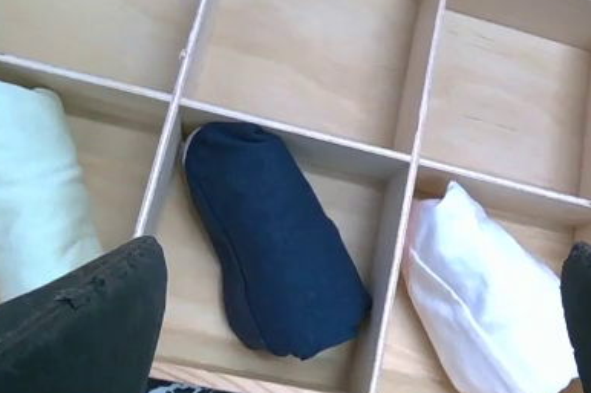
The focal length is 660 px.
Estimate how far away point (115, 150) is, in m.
0.317
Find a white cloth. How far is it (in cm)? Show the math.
Position in the image: (481, 286)
Endpoints: (426, 328), (549, 270)
Apparent size = √((549 - 426)² + (328 - 270)²) = 136 px
Physical size ≈ 6.4 cm
Depth = focal length × physical size / apparent size = 660 × 6.4 / 136 = 31.1 cm
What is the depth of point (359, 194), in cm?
33.7
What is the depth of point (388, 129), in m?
0.350
